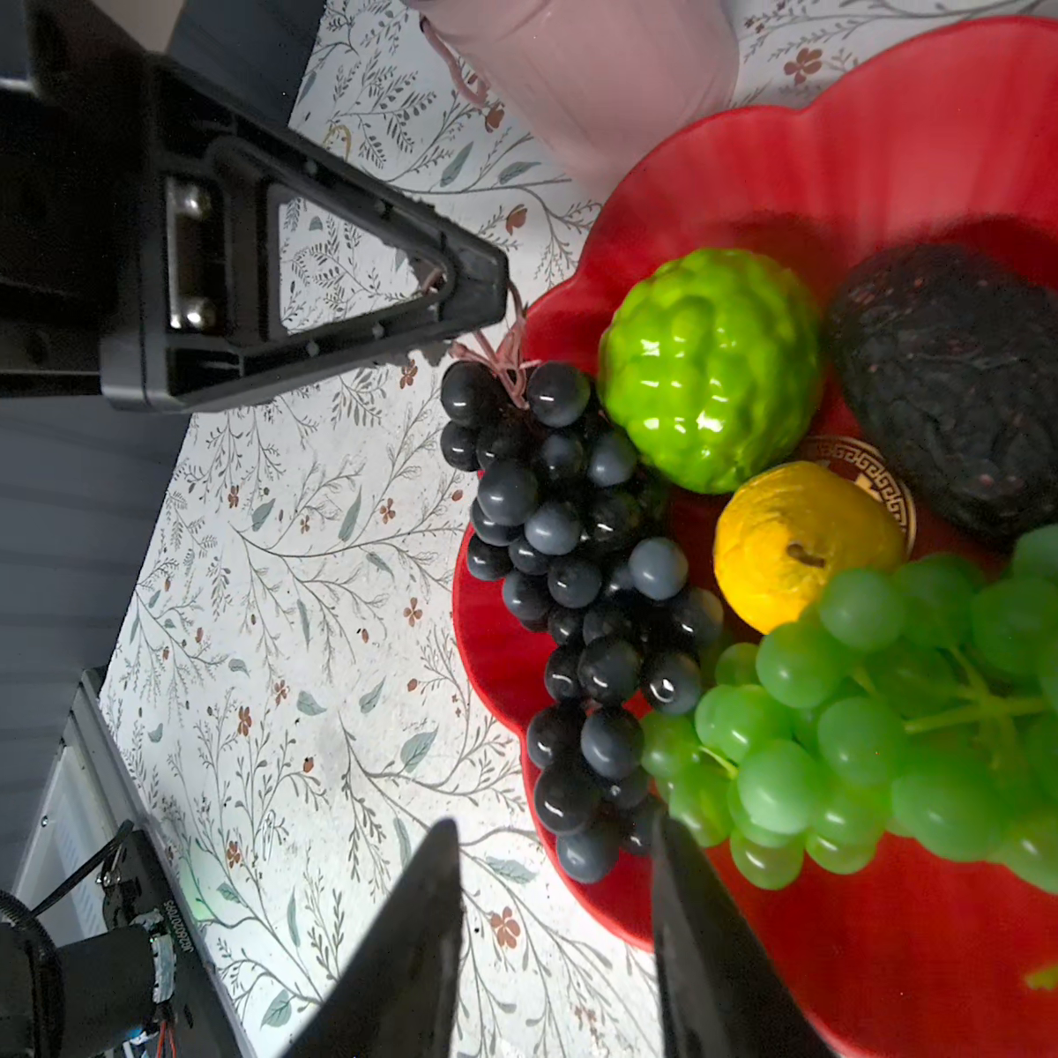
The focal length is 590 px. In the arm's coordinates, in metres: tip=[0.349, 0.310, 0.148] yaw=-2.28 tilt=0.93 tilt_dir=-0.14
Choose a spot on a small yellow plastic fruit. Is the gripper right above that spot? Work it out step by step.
Small yellow plastic fruit: pixel (799, 531)
Going straight down, the gripper lands at: (722, 790)
Error right in the picture ≈ 0.026 m
Error up in the picture ≈ 0.060 m
Picture right, in the arm's axes = (cos(yaw), sin(yaw)) = (cos(-2.28), sin(-2.28)) = (-0.651, -0.759)
Picture up, in the arm's axes = (-sin(yaw), cos(yaw)) = (0.759, -0.651)
Move = error right · picture right + error up · picture up = 0.026 · (-0.651, -0.759) + 0.060 · (0.759, -0.651) = (0.029, -0.059) m
New position = tip + move = (0.349, 0.310) + (0.029, -0.059) = (0.378, 0.251) m
Distance to move = √(0.029² + (-0.059)²) = 0.066 m
Lined up (within 0.02 m)? 0.066 ≥ 0.02, so no
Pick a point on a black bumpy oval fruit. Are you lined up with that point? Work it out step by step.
Black bumpy oval fruit: pixel (1005, 398)
Going straight down, the gripper lands at: (722, 790)
Error right in the picture ≈ 0.074 m
Error up in the picture ≈ 0.083 m
Picture right, in the arm's axes = (cos(yaw), sin(yaw)) = (cos(-2.28), sin(-2.28)) = (-0.651, -0.759)
Picture up, in the arm's axes = (-sin(yaw), cos(yaw)) = (0.759, -0.651)
Move = error right · picture right + error up · picture up = 0.074 · (-0.651, -0.759) + 0.083 · (0.759, -0.651) = (0.015, -0.110) m
New position = tip + move = (0.349, 0.310) + (0.015, -0.110) = (0.364, 0.200) m
Distance to move = √(0.015² + (-0.110)²) = 0.111 m
Lined up (within 0.02 m)? 0.111 ≥ 0.02, so no
